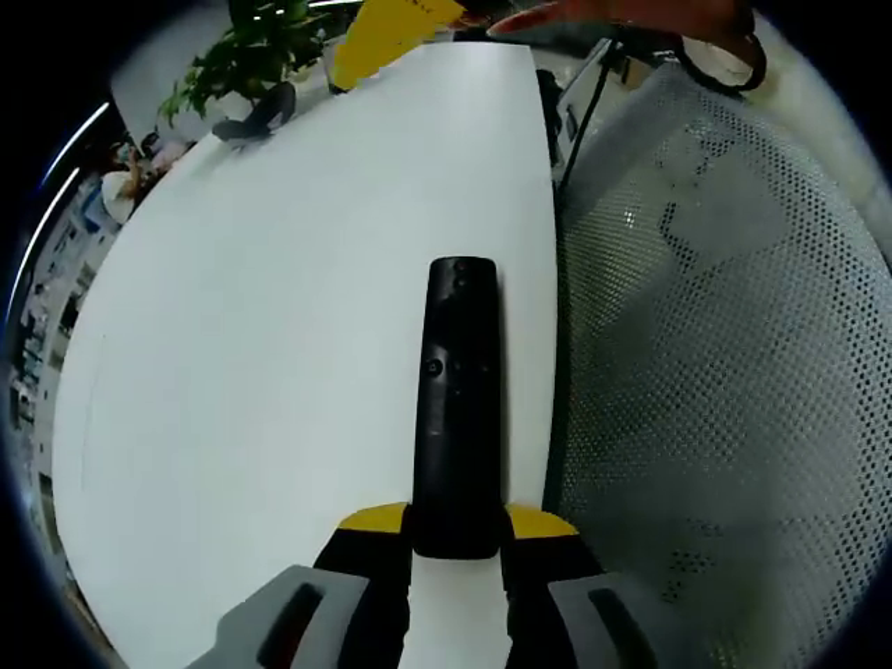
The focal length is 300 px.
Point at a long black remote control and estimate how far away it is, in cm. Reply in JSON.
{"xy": [456, 512], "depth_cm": 10.6}
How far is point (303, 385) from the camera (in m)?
0.148
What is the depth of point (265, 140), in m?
0.306
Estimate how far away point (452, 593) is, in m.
0.107
